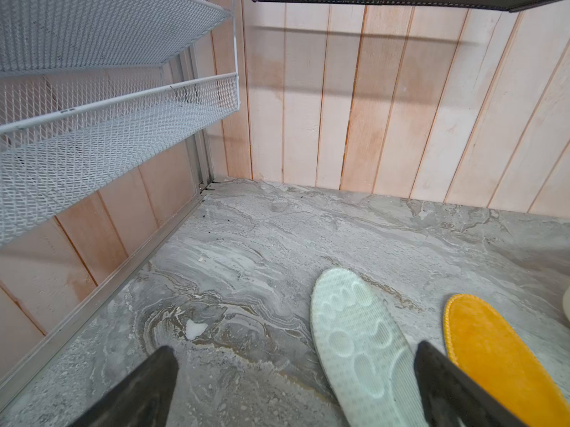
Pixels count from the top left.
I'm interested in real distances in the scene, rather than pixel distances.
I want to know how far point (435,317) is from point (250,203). 296 mm.
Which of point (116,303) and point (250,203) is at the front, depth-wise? Point (116,303).
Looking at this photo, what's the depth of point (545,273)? 279 mm.
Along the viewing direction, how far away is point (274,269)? 290 mm.
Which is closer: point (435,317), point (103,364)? Point (103,364).
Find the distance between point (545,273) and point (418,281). 167 mm.
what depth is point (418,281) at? 273 mm.
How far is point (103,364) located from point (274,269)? 172 mm.
